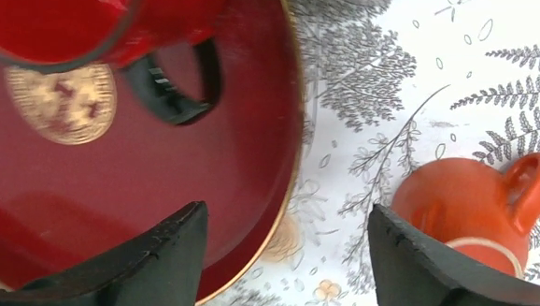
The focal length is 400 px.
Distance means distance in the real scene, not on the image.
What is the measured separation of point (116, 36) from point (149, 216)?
156 millimetres

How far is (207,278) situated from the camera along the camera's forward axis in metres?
0.249

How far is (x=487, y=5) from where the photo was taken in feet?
0.563

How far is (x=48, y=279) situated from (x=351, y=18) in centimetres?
16.3

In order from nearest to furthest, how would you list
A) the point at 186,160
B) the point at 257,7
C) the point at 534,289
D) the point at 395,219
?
the point at 534,289 → the point at 395,219 → the point at 257,7 → the point at 186,160

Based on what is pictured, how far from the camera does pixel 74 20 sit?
16.6cm

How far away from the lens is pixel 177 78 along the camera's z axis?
0.723 ft

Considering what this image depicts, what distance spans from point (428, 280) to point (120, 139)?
0.208 metres

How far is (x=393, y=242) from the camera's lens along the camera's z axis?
10.9 centimetres

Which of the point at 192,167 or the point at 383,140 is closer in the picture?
the point at 383,140

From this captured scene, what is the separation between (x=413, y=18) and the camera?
182mm

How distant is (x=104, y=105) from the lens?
0.240 metres

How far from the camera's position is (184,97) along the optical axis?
0.145 meters

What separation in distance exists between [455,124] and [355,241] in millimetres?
85

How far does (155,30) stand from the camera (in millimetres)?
138

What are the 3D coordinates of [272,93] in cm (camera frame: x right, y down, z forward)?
(0.2, -3.1, 20.8)

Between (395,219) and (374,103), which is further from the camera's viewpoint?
(374,103)

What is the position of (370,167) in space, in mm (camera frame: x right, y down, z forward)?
(54, 8, 211)

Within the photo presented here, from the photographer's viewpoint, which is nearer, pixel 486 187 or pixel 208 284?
pixel 486 187

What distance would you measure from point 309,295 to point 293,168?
99 millimetres

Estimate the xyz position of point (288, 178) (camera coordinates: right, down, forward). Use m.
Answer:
(0.010, 0.013, 0.204)

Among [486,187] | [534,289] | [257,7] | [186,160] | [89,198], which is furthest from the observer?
[89,198]
